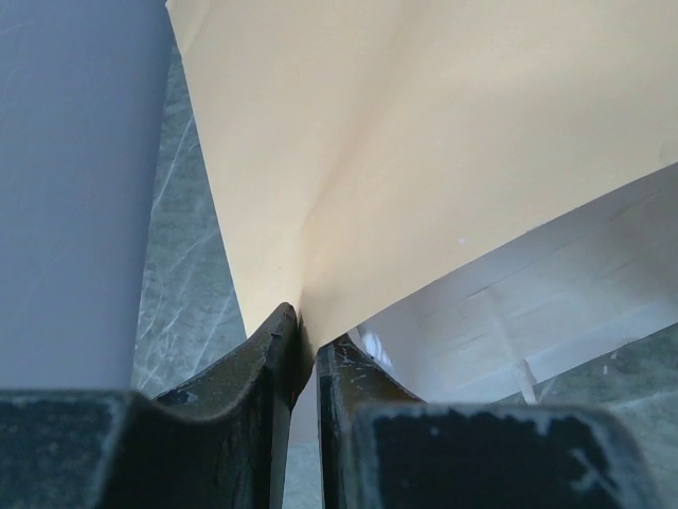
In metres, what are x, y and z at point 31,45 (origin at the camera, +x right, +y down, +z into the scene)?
(-0.243, -0.165, 0.350)

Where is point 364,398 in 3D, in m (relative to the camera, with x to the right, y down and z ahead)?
(0.004, 0.023, 0.073)

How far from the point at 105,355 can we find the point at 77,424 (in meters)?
0.473

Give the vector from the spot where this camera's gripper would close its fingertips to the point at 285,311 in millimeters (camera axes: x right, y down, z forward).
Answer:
(-4, -3, -24)

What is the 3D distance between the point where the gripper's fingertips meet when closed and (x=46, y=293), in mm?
344

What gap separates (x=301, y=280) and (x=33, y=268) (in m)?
0.338

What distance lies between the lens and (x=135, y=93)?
42.9cm

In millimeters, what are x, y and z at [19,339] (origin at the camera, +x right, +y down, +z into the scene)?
(-271, 72, 376)

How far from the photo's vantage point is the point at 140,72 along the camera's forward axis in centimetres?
43.1

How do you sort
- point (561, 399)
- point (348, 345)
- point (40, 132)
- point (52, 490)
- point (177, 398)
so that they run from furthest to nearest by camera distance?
point (40, 132) → point (561, 399) → point (348, 345) → point (177, 398) → point (52, 490)

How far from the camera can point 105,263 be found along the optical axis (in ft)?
1.410

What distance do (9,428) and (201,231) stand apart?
0.391m

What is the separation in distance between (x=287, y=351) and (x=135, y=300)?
398 mm

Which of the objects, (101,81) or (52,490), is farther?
(101,81)

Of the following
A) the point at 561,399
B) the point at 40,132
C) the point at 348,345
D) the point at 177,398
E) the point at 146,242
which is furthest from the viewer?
the point at 146,242

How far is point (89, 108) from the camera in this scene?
396 mm

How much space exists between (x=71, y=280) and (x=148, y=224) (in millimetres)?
87

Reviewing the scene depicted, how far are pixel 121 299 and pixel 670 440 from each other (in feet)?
1.451

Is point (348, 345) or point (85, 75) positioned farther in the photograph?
point (85, 75)

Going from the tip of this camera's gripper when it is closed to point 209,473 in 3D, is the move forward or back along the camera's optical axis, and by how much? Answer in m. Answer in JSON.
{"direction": "back", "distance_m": 0.102}

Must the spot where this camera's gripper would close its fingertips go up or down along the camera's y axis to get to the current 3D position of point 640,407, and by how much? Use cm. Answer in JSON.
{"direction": "down", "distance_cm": 6.4}

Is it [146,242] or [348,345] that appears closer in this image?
[348,345]

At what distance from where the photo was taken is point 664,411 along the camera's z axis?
0.242 metres

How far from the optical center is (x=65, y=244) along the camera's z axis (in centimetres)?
39.7

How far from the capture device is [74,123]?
0.387 meters

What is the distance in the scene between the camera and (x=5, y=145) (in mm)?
345

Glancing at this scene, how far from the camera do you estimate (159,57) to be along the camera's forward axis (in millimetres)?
438
